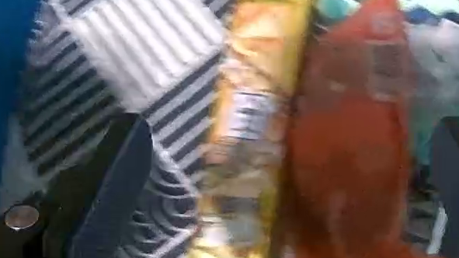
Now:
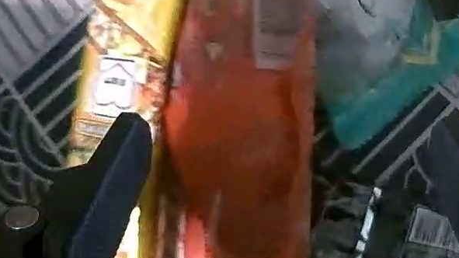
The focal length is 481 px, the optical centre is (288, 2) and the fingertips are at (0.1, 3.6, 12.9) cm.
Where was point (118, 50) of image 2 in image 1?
[250, 87]
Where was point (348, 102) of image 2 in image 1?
[422, 129]
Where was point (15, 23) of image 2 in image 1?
[139, 63]
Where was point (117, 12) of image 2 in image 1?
[248, 57]
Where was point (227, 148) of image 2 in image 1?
[345, 162]
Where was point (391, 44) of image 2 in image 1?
[458, 85]
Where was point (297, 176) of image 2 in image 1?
[399, 180]
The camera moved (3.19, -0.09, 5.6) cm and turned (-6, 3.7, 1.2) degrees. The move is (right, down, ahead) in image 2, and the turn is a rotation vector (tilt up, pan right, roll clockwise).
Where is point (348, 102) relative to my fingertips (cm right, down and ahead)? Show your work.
In image 1: (422, 129)
Lens distortion: too large to triangulate
Estimated depth: about 18.9 cm
Right of the camera = (x - centre x) * depth / focal length = (348 - 288) * 18.9 / 481 = 2.4 cm
Down from the camera = (y - centre y) * depth / focal length = (102 - 2) * 18.9 / 481 = 3.9 cm
Offset = (right, down, depth) - fingertips = (2.4, 3.9, 18.9) - (0.1, 3.6, 12.9) = (2.3, 0.3, 6.0) cm
Is that point where the fingertips would close? no
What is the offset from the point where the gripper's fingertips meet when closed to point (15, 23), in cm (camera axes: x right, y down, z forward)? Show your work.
In image 1: (139, 63)
Lens distortion: too large to triangulate
Estimated depth: about 21.6 cm
Right of the camera: about -13.9 cm
Down from the camera: about 1.1 cm
Offset = (right, down, depth) - fingertips = (-13.9, 1.1, 21.6) - (0.1, 3.6, 12.9) = (-14.0, -2.5, 8.7) cm
Is that point where the fingertips would close? no
